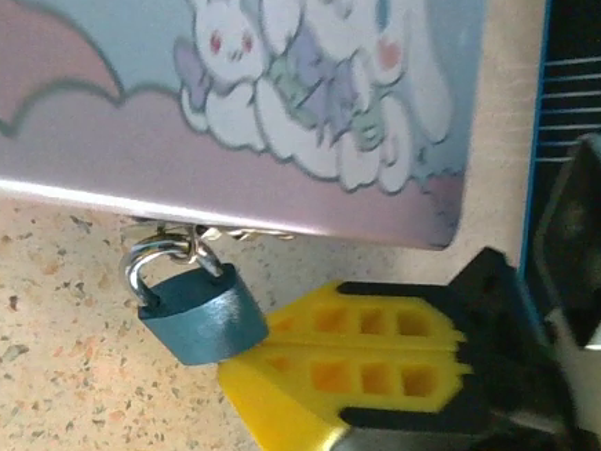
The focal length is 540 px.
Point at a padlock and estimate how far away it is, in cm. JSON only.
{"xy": [201, 312], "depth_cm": 12.0}
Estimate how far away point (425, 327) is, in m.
0.157
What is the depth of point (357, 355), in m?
0.146
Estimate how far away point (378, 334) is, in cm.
15.3
